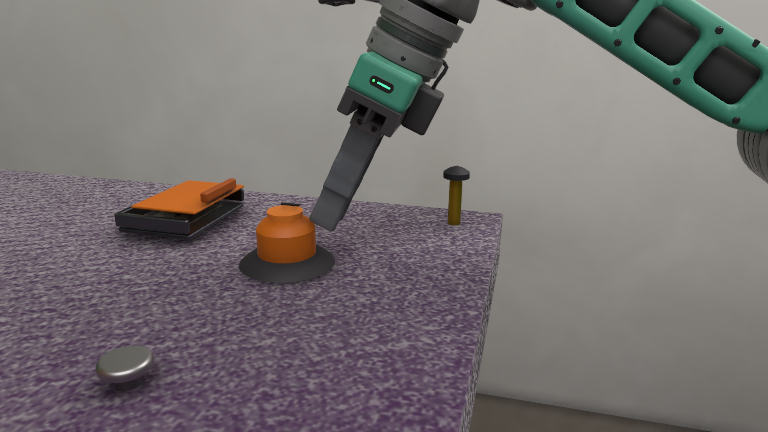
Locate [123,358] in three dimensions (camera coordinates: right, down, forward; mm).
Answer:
(-155, 85, 336)

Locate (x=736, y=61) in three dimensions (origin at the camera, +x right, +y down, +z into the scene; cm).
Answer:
(27.8, -12.2, 44.5)

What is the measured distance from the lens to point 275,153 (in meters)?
1.48

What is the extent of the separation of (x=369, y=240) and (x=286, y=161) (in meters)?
0.96

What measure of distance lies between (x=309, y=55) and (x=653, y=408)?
1.24 meters

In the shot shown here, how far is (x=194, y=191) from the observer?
609 millimetres

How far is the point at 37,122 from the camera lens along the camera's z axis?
64.73 inches

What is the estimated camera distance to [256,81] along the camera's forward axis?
1.43 metres

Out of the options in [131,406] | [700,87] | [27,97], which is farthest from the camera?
[27,97]

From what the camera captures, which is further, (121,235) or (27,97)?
(27,97)

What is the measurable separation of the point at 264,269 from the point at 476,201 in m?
0.96

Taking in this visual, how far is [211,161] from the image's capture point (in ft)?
5.04

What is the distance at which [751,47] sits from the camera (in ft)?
1.41

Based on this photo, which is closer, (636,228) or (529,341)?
(636,228)

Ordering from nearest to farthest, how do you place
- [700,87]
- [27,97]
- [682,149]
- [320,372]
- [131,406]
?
[131,406] → [320,372] → [700,87] → [682,149] → [27,97]

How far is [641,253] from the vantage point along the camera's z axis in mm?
1319

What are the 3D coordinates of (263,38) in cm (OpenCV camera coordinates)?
(-29.7, -43.7, 138.9)

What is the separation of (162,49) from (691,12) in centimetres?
134.5

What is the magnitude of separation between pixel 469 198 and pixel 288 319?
1.01 m

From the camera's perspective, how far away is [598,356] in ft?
4.69

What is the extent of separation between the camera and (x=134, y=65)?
1.50 metres

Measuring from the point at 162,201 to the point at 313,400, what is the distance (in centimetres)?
33.1
